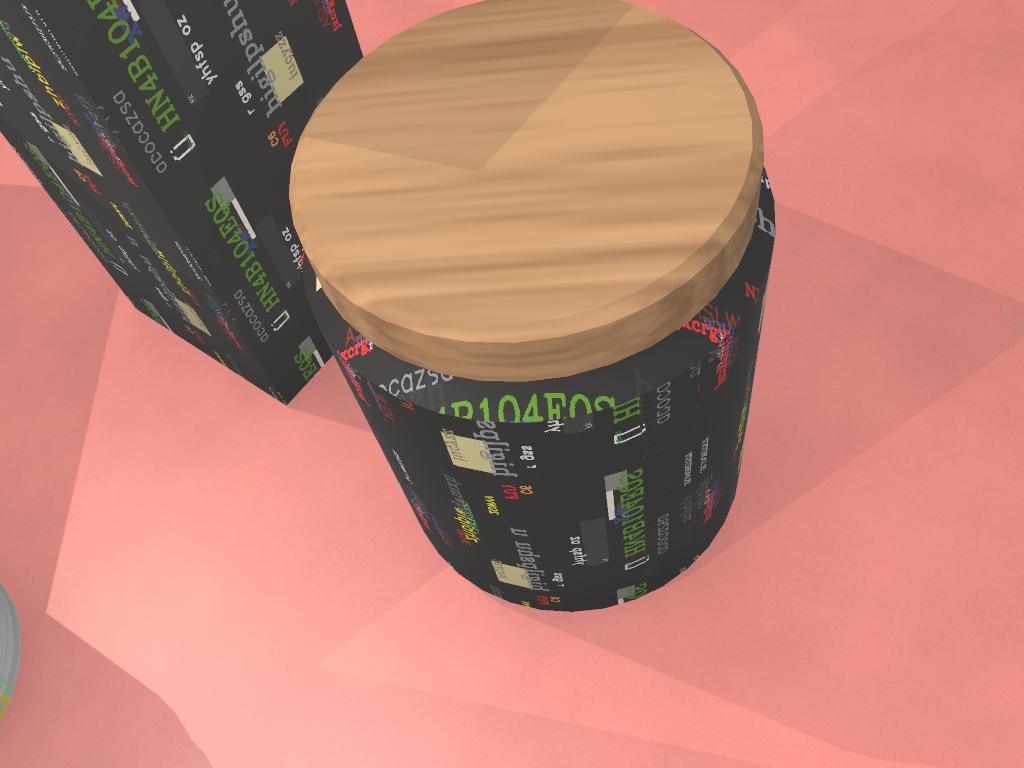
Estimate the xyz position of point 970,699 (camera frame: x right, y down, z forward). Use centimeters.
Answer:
(10.4, 7.2, 22.0)

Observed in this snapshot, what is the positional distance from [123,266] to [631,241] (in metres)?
0.185

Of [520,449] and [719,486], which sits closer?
[520,449]

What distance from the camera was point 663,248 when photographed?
149 millimetres

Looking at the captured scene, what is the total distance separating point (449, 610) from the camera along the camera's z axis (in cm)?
24.7

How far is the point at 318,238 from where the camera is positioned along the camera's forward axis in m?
0.159

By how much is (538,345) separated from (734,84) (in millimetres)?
60

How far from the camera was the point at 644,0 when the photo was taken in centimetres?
36.5

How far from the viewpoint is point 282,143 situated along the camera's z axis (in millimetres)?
236

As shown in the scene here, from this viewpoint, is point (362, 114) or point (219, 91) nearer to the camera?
point (362, 114)

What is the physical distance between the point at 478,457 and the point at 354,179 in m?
0.053

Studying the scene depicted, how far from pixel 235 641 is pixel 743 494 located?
0.138 metres

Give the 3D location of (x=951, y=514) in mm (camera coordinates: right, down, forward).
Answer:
(111, 33, 244)

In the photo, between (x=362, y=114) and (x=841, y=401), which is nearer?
(x=362, y=114)

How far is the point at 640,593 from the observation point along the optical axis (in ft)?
0.769

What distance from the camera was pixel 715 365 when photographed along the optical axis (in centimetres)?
16.7

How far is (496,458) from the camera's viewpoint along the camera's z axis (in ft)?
0.560
